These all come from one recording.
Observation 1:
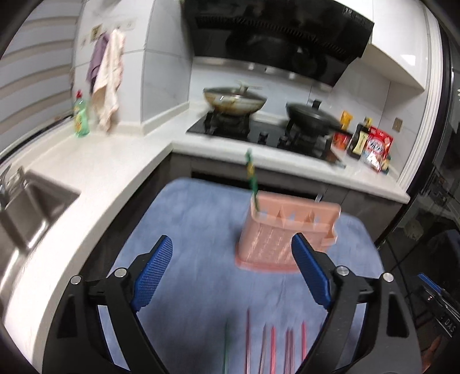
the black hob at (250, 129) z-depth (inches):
34
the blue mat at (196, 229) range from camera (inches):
16
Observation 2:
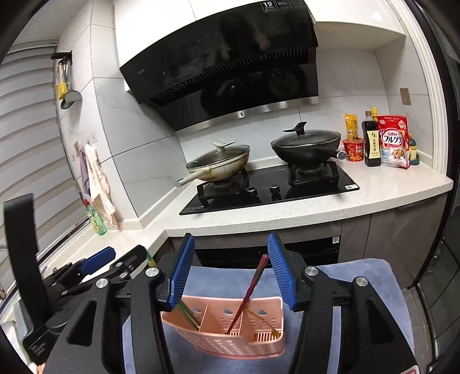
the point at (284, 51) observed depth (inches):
21
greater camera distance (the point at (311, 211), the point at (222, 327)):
point at (311, 211)
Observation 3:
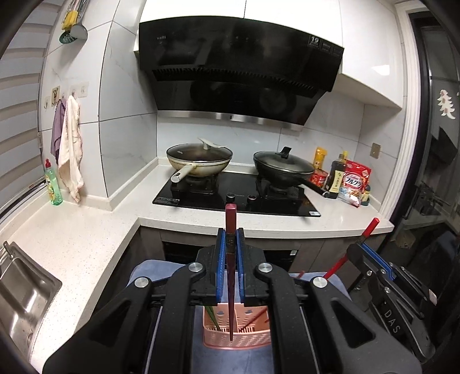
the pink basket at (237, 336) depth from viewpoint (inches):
9
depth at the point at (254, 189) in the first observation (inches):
11
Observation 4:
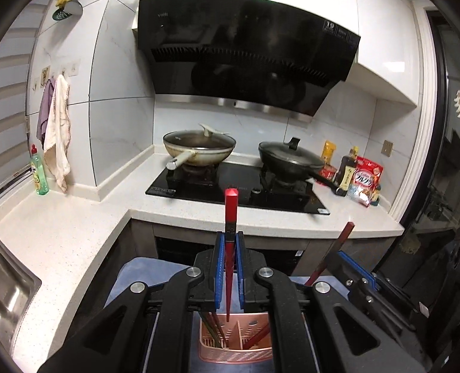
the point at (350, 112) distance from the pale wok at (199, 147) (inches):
39
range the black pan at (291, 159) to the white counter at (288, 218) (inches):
9
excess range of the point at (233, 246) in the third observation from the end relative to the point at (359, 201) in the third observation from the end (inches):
7
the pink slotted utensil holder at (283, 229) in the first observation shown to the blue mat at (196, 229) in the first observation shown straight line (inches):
8
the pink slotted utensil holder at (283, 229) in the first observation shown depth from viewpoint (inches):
10
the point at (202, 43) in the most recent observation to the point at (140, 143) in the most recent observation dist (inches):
23
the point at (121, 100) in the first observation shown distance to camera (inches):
22
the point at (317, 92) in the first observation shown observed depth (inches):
37
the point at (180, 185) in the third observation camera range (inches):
33
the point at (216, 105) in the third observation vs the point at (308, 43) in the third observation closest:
point at (308, 43) in the third observation
